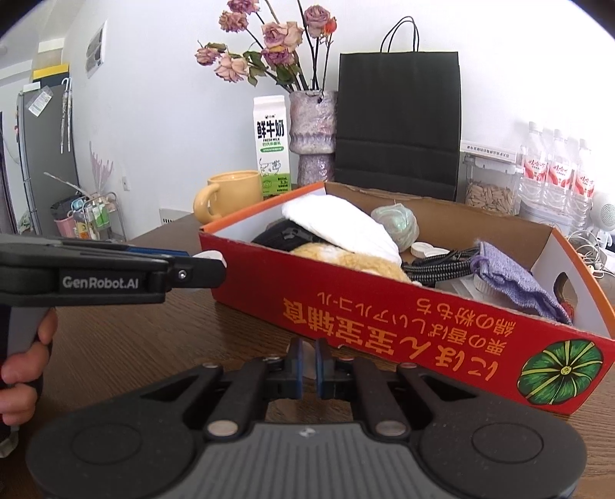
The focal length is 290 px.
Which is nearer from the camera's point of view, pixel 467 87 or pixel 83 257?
pixel 83 257

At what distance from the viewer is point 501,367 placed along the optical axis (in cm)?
13.8

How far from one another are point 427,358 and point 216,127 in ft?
3.134

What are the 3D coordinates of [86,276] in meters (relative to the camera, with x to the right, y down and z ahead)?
(-0.085, 0.000, 0.086)

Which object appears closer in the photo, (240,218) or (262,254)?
(262,254)

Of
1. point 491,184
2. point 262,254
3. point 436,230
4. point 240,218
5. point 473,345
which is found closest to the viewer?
point 473,345

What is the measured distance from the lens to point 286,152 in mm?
592

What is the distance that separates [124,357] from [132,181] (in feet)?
4.872

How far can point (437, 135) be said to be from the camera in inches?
17.34

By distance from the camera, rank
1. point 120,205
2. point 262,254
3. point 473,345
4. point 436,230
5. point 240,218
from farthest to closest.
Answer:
point 120,205, point 436,230, point 240,218, point 262,254, point 473,345

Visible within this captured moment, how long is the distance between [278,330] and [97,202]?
165.5 cm

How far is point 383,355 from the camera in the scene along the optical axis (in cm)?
18.4

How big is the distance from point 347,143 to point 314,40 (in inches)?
9.65

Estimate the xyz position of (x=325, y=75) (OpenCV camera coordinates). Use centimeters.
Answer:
(4.3, -49.8, 57.6)

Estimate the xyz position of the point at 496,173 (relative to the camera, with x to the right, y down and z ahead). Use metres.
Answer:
(0.337, -0.186, 0.408)

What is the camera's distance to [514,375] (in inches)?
5.32

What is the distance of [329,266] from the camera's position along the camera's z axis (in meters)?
0.171

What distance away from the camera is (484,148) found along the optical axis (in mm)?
363

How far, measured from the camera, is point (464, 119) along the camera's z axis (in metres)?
0.484

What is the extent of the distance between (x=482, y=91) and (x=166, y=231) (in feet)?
2.292

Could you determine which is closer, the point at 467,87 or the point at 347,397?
the point at 347,397

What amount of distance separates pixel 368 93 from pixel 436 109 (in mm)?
143

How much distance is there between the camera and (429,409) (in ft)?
0.200
